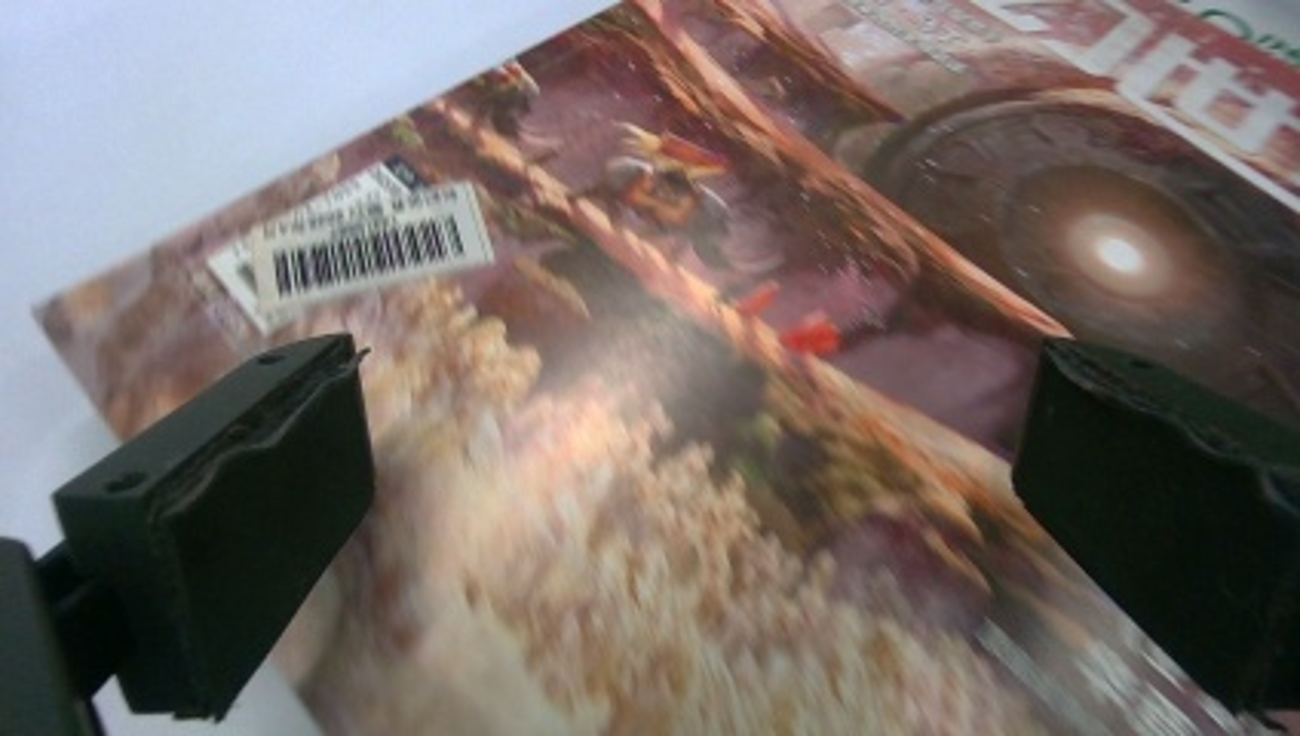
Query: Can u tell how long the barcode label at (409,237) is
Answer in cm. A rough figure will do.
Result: 4
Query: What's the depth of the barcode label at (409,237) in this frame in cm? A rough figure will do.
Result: 12
